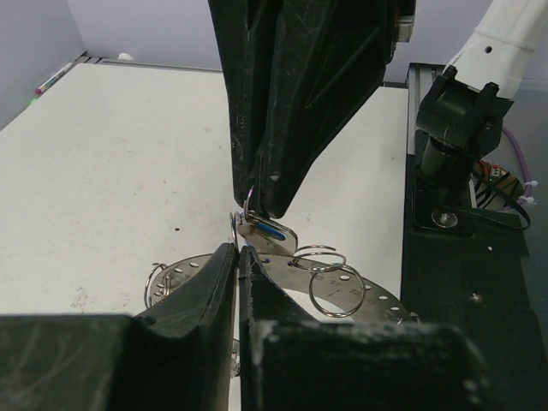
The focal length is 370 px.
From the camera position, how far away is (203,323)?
7.2cm

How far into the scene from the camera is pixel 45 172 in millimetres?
568

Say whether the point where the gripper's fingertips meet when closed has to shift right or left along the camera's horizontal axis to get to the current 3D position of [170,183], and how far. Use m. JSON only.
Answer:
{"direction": "left", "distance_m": 0.139}

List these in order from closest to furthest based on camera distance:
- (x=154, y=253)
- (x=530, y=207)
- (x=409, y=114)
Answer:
(x=154, y=253) → (x=530, y=207) → (x=409, y=114)

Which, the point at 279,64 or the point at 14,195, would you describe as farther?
the point at 14,195

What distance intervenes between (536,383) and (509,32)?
332mm

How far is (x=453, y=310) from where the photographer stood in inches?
15.59

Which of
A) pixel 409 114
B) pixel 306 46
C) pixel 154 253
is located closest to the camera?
pixel 306 46

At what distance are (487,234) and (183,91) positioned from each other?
563mm

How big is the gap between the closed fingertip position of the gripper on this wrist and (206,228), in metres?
0.342

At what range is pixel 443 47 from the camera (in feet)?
2.290

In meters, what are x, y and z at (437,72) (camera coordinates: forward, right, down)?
(0.721, 0.308, -0.252)

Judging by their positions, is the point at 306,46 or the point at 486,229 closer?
the point at 306,46

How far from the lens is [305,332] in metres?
0.033

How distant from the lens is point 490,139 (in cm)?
42.3

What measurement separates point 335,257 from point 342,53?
341 mm

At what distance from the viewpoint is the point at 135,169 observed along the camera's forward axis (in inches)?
22.29

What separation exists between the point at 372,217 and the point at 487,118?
0.168 m

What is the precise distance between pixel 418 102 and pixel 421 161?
7.15 inches

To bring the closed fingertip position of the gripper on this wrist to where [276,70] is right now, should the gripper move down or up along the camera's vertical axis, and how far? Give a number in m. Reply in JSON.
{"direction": "up", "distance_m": 0.061}

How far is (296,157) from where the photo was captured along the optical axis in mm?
130

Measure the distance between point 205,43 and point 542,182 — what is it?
25.90 inches

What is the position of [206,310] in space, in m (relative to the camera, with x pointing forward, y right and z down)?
(0.081, -0.015, 0.023)

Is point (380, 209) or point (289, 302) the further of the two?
point (380, 209)

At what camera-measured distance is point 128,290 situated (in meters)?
0.422

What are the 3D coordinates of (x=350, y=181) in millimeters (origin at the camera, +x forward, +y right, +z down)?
(532, 108, -33)

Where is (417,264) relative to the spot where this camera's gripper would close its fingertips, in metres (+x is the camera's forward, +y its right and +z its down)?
(0.287, 0.179, 0.049)
